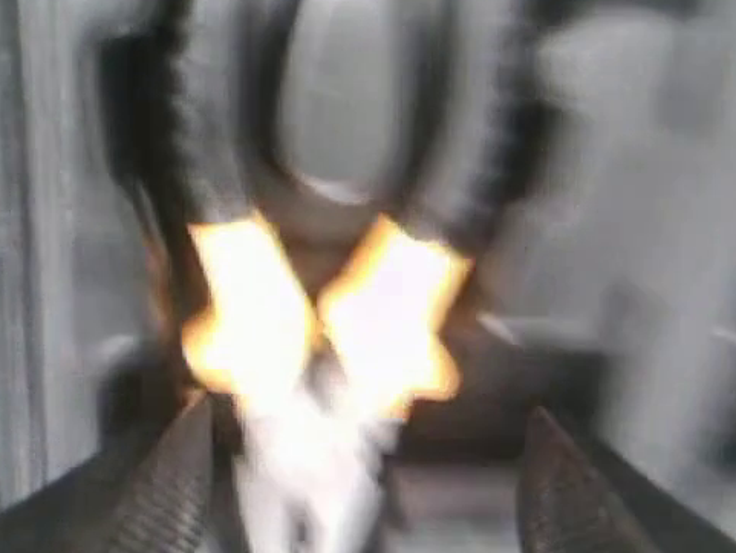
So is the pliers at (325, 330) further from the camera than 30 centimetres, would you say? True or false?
false
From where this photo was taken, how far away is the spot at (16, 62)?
10 centimetres
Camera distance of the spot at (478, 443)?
14 centimetres
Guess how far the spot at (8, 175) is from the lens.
10 centimetres
